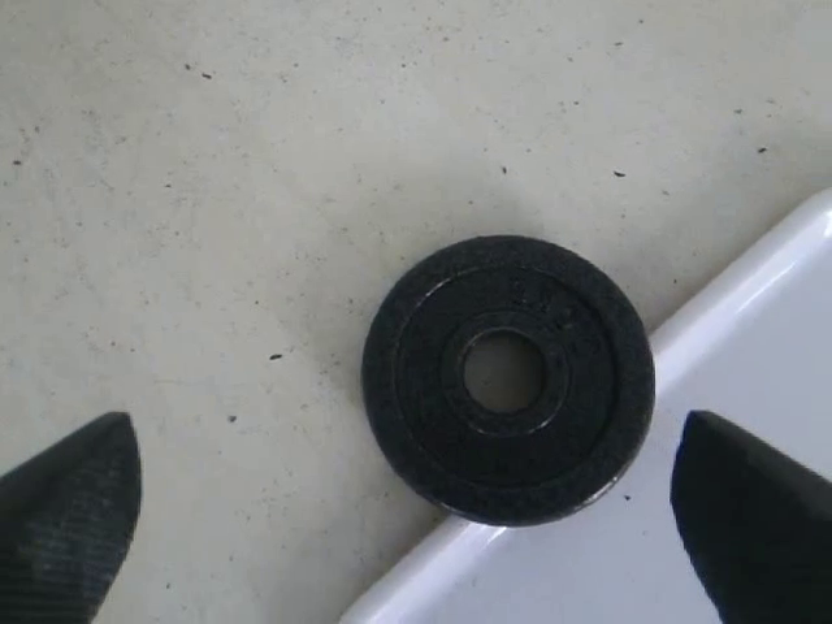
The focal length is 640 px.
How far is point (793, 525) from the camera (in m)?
0.087
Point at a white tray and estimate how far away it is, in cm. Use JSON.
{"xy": [624, 560], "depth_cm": 21.2}
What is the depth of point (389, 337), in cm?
20.8
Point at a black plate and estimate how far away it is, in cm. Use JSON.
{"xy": [429, 391], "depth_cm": 20.4}
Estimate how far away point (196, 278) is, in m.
0.228
